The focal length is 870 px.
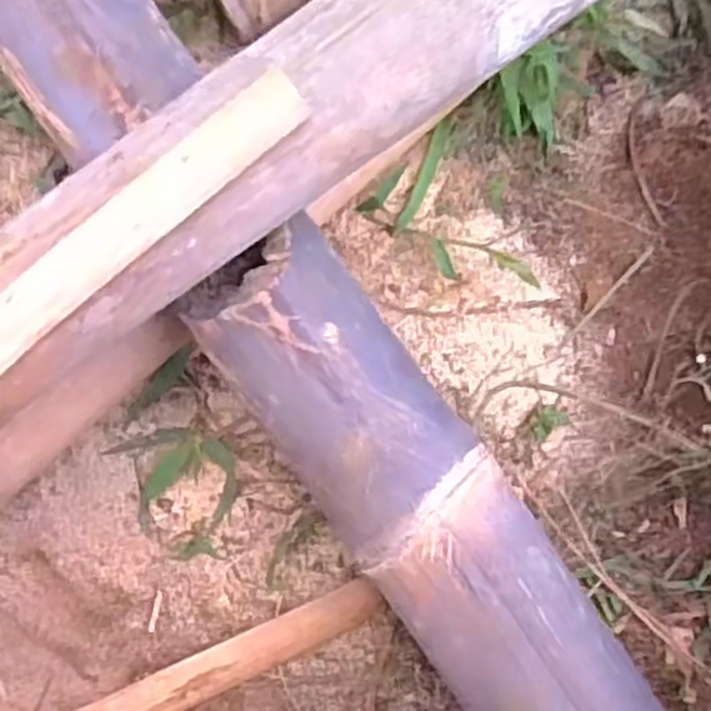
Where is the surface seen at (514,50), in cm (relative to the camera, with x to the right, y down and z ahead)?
(8.0, -15.2, 47.9)

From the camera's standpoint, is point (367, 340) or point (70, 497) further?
point (70, 497)

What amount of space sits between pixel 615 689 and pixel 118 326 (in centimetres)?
33.2

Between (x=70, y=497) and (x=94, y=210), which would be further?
(x=70, y=497)

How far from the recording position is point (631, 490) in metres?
0.609

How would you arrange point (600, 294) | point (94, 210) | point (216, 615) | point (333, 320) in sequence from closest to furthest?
point (94, 210) → point (333, 320) → point (216, 615) → point (600, 294)

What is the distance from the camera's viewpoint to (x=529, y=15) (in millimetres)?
470

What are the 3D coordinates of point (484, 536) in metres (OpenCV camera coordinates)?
(0.069, 0.099, 0.467)

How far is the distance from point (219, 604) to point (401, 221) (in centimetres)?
30.5

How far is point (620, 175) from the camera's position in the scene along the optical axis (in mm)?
672

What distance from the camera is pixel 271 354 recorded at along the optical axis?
1.602 feet

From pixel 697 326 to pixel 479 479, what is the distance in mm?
240

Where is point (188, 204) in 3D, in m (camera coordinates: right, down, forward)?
(-0.081, -0.070, 0.427)

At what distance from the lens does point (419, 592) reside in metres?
0.472

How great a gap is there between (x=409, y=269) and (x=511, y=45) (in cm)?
20.3

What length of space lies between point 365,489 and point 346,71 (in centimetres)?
21.2

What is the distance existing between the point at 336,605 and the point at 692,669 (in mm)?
244

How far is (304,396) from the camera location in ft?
1.599

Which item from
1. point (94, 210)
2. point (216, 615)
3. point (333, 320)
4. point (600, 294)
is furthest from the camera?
point (600, 294)

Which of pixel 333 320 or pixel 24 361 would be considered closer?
pixel 24 361

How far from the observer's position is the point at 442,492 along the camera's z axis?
1.539 feet

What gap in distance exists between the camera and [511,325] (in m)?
0.637

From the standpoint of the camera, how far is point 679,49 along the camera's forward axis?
68.8 cm
